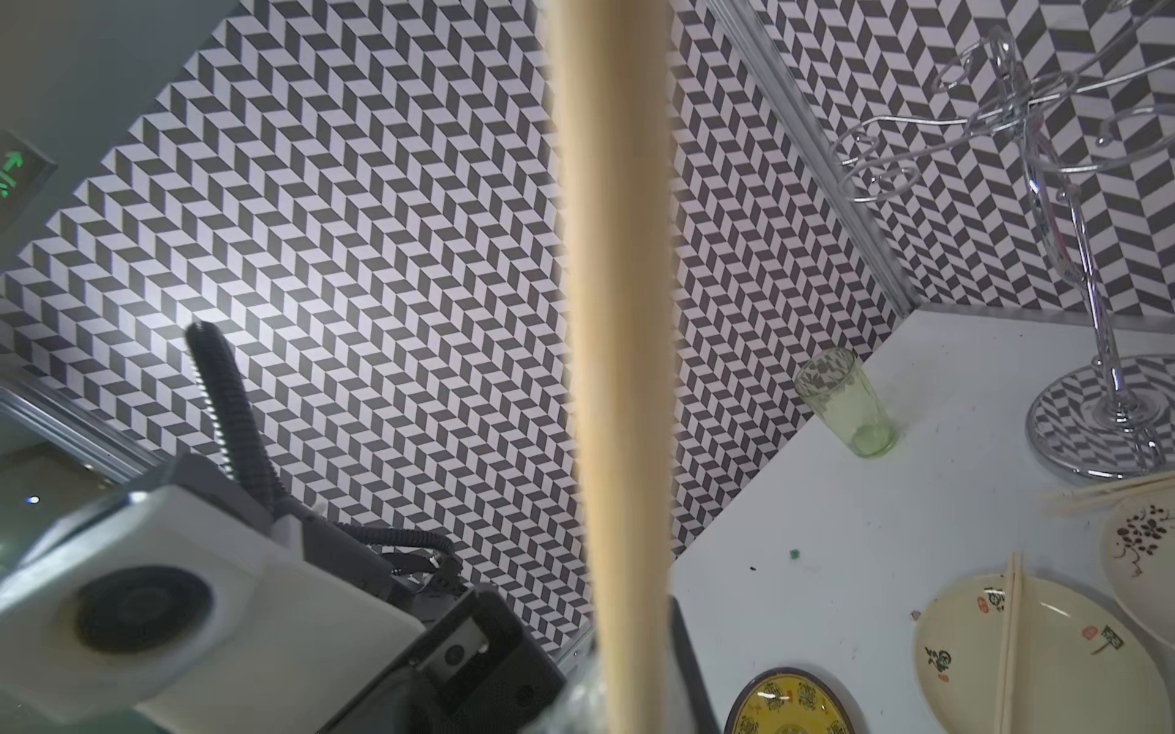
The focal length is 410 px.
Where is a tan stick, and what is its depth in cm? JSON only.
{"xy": [609, 37], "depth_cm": 4.5}
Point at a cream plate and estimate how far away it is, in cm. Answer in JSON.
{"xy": [1087, 674], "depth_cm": 30.5}
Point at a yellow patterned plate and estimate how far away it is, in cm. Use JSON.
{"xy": [785, 701], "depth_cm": 43.3}
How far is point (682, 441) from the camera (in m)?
0.713
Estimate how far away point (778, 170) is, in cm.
64.2
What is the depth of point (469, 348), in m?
0.616
